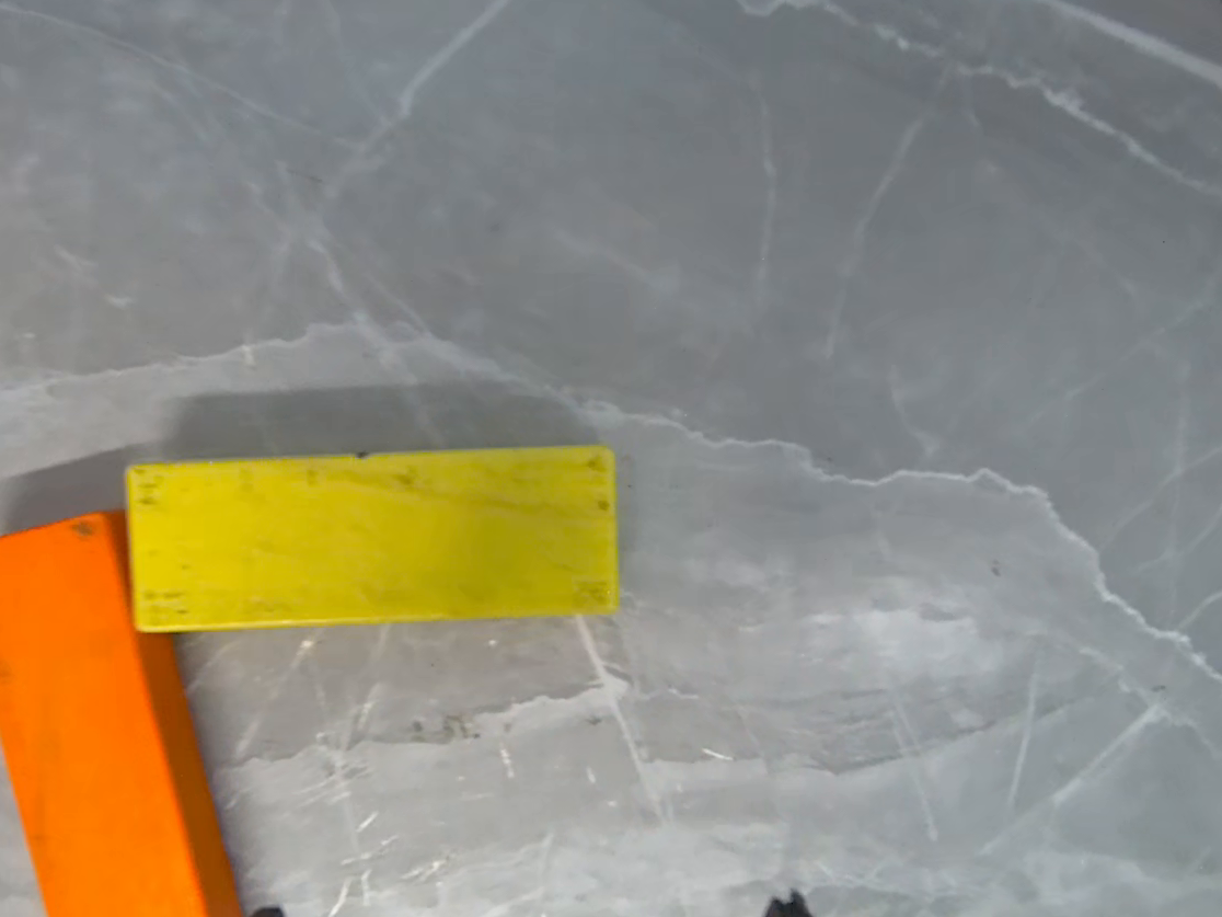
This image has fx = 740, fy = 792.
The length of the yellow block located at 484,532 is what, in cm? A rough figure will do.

9 cm.

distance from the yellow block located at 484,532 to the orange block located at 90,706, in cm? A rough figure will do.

8 cm.

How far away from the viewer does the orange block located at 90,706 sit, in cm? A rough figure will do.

14 cm.

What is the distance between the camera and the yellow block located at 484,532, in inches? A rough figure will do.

5 in.

